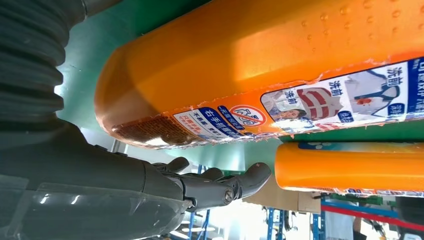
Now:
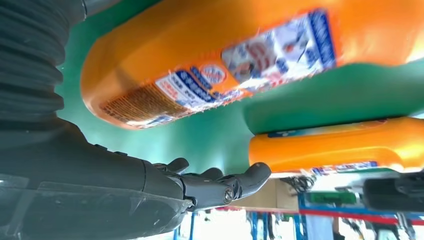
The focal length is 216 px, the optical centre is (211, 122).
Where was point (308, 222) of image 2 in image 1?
[327, 218]
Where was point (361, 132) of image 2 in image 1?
[417, 156]
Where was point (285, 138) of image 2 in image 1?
[318, 152]
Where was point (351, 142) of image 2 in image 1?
[402, 167]
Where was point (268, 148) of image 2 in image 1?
[299, 160]
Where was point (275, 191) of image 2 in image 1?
[298, 193]
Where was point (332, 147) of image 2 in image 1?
[376, 169]
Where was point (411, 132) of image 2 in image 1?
out of view
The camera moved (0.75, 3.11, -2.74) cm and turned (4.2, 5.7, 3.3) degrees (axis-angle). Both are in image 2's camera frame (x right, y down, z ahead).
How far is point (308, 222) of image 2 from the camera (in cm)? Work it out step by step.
Same point in image 1: (327, 218)
Lens distortion: small
Corrected for the turn = (327, 218) rotated by (-4.2, -5.7, -3.3) degrees = (310, 226)
Disparity in y = 226 - 222 = 4 px, too small to triangulate
Depth ≈ 254.0 cm
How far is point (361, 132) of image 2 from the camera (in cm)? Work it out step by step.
Same point in image 1: (417, 156)
Lens distortion: small
Corrected for the turn = (417, 156) rotated by (-4.2, -5.7, -3.3) degrees = (383, 158)
Disparity in y = 158 - 132 = 26 px
Pixels from centre = 158 - 122 = 36 px
Depth = (focal length × move down - pixels from centre × move ahead) / disparity = (216 × 3.11 - 36 × (-2.74)) / 26 = (671.76 - (-98.64)) / 26 = 770.4 / 26 = 29.6 cm
